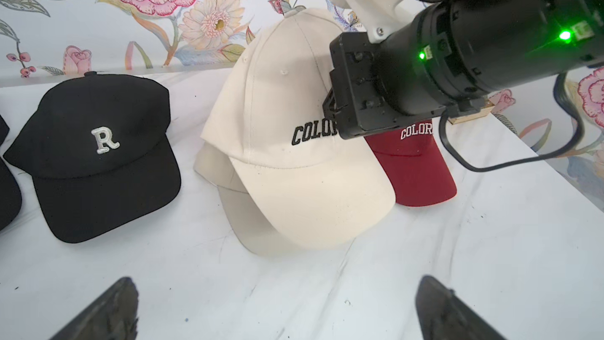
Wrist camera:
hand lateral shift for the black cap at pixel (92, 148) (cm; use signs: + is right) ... -23.8
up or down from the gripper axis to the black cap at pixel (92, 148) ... down
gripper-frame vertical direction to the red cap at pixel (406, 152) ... down
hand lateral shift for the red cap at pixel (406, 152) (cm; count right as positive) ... +21.3
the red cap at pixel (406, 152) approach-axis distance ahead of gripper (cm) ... 34.3
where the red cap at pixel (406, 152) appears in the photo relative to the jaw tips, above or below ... above
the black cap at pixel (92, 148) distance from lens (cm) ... 36.4
